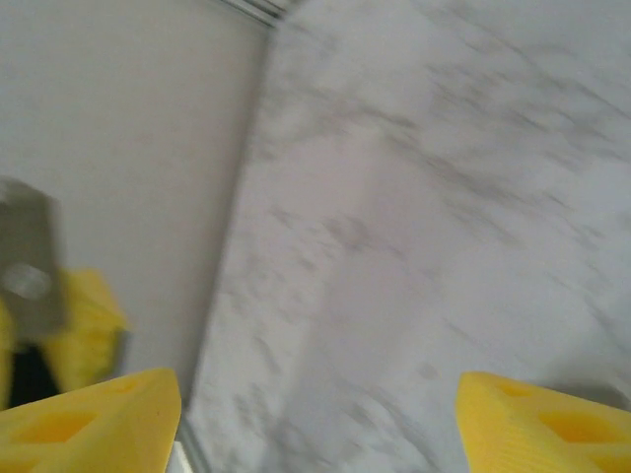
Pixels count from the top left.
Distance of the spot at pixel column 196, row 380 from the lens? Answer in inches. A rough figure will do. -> 26 inches
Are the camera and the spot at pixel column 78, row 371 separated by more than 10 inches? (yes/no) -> no
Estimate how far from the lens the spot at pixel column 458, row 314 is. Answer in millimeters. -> 265 millimeters
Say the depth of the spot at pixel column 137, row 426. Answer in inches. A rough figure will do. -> 3 inches
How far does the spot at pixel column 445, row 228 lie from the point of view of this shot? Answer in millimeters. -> 289 millimeters
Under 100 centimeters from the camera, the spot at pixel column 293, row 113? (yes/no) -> yes
